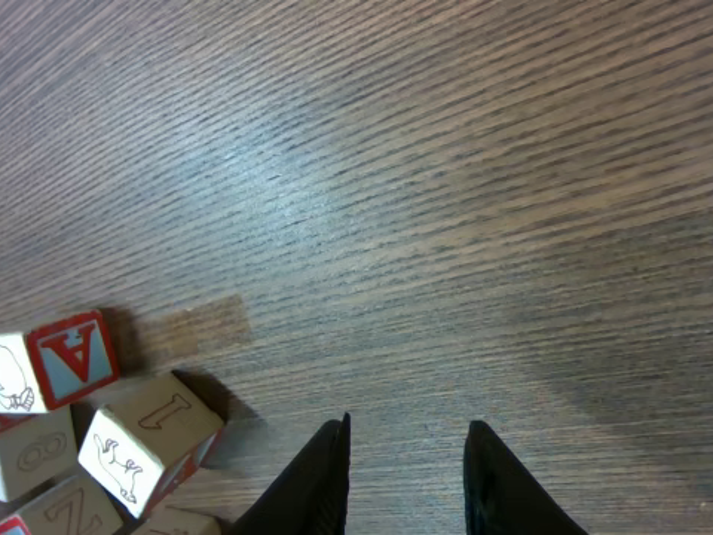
the red-faced cube at pixel x=46, y=364 forward offset from fingertips along the gripper's pointing direction (metres) = 0.06
the pale letter cube at pixel x=152, y=436 distance from lens (metres) = 0.15
the pale letter cube at pixel x=152, y=436 horizontal side vs hand = left
the red-faced cube at pixel x=46, y=364 sideways correction (metres; positive means right) = -0.12
